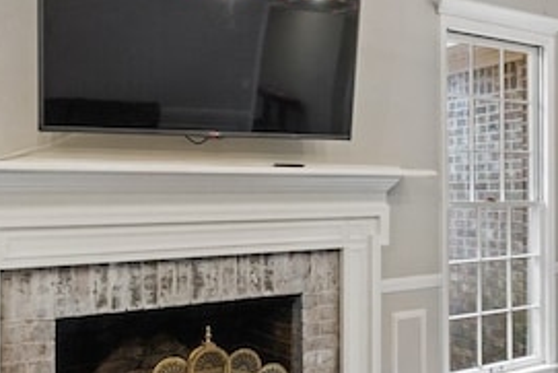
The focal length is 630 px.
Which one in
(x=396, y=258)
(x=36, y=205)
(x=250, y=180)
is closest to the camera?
(x=36, y=205)

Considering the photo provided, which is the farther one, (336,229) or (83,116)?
(336,229)

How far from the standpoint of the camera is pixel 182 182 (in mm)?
2500

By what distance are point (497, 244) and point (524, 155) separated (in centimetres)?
56

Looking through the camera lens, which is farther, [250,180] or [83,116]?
[250,180]

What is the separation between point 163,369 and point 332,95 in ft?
4.39

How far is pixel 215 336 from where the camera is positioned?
2.97 m

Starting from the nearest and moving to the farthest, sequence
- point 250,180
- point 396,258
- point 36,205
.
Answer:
1. point 36,205
2. point 250,180
3. point 396,258

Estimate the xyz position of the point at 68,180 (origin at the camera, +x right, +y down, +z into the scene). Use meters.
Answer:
(-0.75, -0.02, 2.28)

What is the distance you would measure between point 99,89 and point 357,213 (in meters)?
1.31

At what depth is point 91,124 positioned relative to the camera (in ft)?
7.44

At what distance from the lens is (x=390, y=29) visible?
124 inches

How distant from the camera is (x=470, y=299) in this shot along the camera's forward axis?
11.6 feet

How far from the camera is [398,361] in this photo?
316 centimetres

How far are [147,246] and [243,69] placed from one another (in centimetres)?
79

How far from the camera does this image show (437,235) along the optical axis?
3.30m

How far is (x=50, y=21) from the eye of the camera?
7.08 feet

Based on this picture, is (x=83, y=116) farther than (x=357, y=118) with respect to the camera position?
No

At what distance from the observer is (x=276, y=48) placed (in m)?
2.57

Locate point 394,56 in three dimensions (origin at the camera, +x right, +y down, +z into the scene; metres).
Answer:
(0.59, -0.65, 3.16)

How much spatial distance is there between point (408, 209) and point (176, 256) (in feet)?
4.21

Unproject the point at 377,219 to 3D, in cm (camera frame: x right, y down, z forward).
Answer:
(48, 16, 302)

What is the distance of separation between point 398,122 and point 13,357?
203 centimetres
